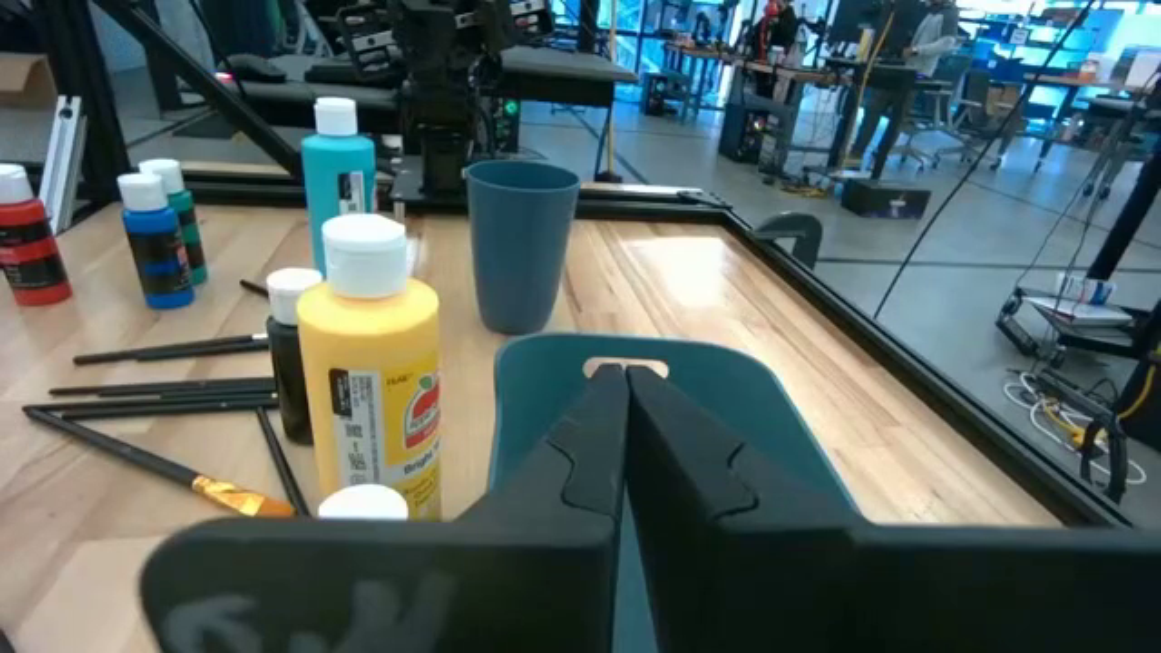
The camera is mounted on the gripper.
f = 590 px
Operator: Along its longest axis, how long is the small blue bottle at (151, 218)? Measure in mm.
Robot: 101 mm
